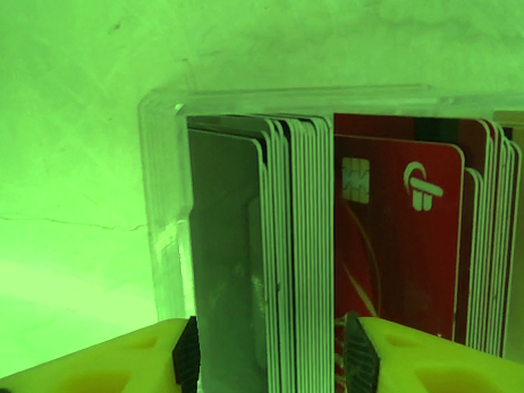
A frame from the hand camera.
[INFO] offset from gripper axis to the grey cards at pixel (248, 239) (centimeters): left: 0.5 and up: 1.8
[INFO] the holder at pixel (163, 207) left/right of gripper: left
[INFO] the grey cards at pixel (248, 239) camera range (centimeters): 9.5
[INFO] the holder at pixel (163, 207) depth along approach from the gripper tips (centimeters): 6.2
